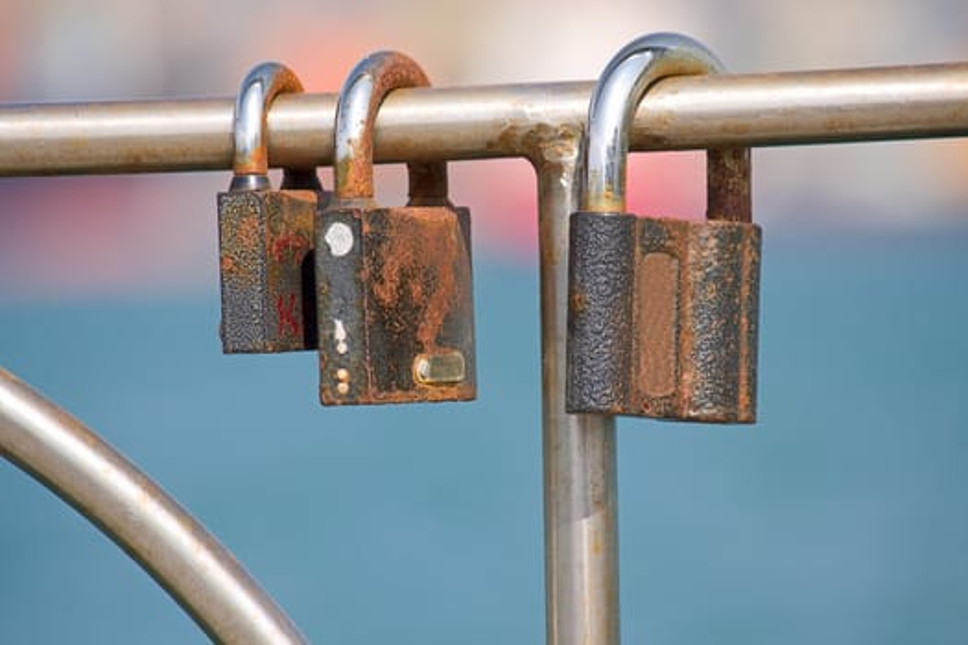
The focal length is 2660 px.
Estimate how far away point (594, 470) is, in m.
0.805
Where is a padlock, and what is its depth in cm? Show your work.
Position in the image: (662, 269)
Opposite edges: (644, 41), (673, 417)
Apparent size = √((673 - 644)² + (417 - 41)²) = 377 px
Physical size ≈ 11.2 cm
Distance from the camera = focal length × physical size / apparent size = 2660 × 11.2 / 377 = 79.0 cm
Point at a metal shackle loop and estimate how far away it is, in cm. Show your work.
Position in the image: (624, 109)
Opposite edges: (598, 211), (673, 34)
Apparent size = √((673 - 598)² + (211 - 34)²) = 192 px
Physical size ≈ 5.8 cm
Distance from the camera = focal length × physical size / apparent size = 2660 × 5.8 / 192 = 80.4 cm
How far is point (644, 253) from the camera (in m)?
0.789
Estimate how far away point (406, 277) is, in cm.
81.1
